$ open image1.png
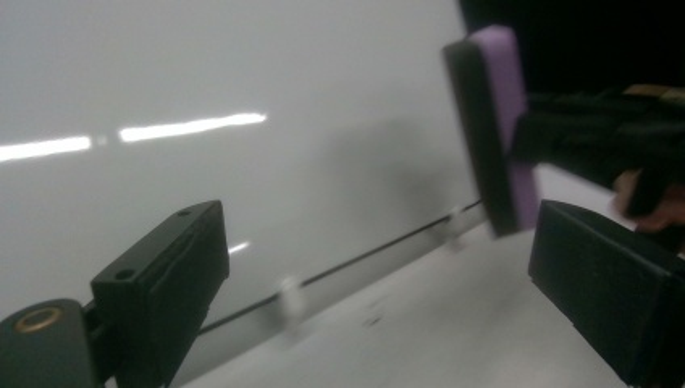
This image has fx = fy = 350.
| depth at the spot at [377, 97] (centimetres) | 26.8 |
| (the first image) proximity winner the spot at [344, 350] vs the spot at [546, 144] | spot at [546, 144] |
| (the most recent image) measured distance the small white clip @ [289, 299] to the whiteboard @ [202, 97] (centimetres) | 12.0 |
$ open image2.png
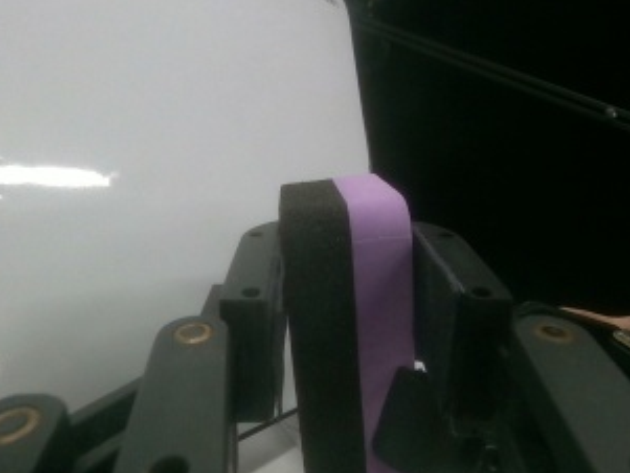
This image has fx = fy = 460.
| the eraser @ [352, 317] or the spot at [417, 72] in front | eraser @ [352, 317] |
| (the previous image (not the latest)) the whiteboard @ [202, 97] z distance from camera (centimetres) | 18.6 |
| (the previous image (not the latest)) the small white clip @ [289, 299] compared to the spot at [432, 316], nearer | small white clip @ [289, 299] |
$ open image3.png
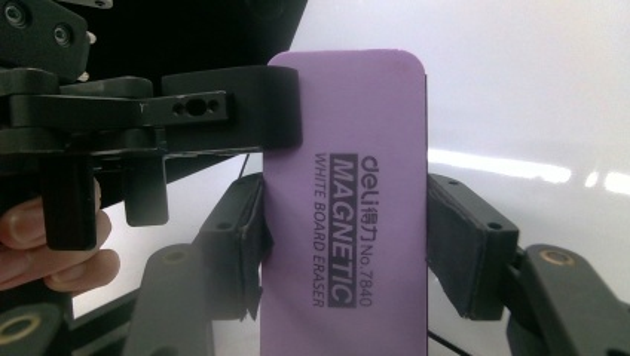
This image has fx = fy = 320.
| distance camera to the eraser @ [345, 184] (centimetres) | 8.5 |
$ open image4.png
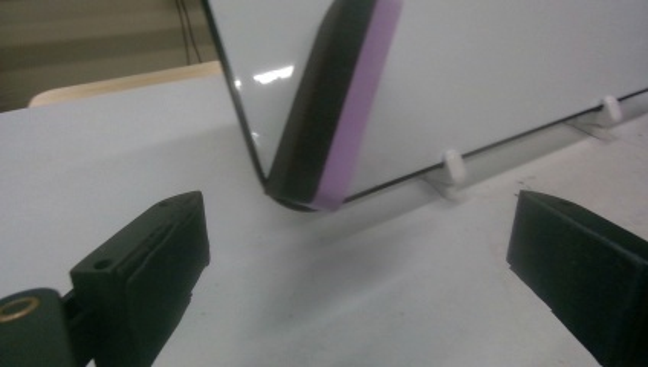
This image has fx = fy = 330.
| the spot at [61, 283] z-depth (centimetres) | 19.1 |
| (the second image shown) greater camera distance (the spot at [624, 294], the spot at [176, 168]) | spot at [624, 294] |
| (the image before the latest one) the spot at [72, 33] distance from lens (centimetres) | 15.7 |
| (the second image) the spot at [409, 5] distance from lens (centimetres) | 122.1 |
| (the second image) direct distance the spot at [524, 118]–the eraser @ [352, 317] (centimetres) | 114.4 |
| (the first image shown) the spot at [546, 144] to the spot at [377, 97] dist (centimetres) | 13.5 |
